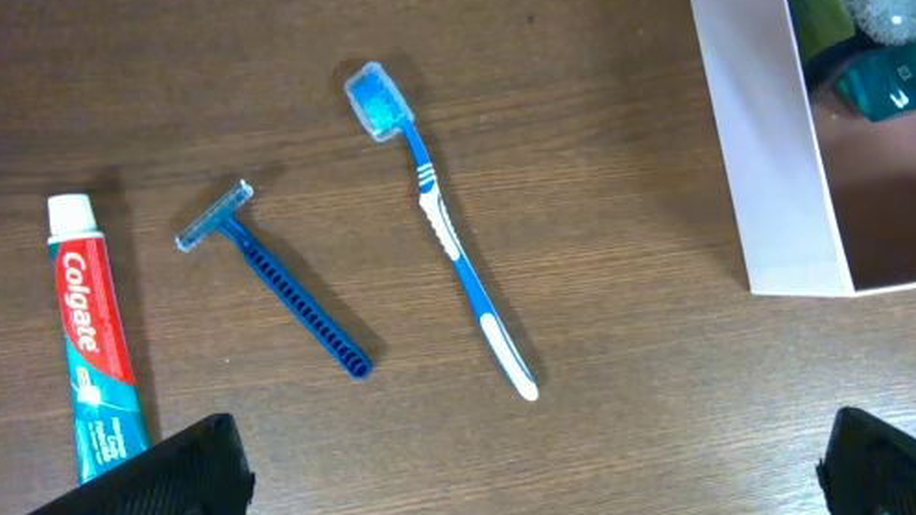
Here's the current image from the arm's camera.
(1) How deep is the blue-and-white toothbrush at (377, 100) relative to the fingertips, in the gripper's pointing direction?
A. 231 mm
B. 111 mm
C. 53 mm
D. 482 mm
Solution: A
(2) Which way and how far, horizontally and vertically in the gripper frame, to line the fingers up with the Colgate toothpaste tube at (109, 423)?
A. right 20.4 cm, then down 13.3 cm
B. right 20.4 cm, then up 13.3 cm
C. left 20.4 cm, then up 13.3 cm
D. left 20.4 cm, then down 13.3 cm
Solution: D
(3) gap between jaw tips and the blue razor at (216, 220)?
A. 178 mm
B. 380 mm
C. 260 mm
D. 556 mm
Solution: C
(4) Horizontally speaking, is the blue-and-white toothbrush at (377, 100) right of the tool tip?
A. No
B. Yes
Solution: A
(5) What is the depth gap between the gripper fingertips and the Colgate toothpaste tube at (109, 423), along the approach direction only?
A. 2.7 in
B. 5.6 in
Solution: B
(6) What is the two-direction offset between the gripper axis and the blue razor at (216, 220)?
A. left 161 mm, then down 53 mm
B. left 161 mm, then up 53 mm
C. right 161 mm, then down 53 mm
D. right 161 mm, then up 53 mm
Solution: A
